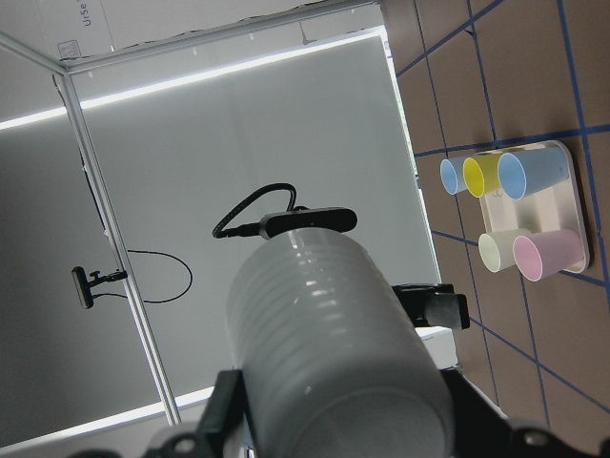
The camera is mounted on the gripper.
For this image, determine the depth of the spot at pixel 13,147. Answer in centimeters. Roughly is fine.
220

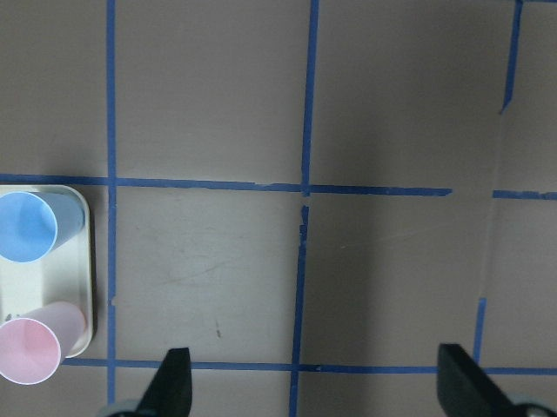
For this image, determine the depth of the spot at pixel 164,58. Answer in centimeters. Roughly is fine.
48

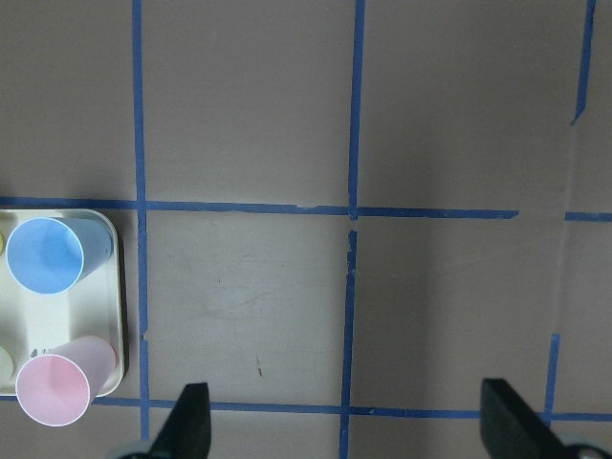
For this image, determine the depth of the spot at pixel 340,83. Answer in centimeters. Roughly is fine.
48

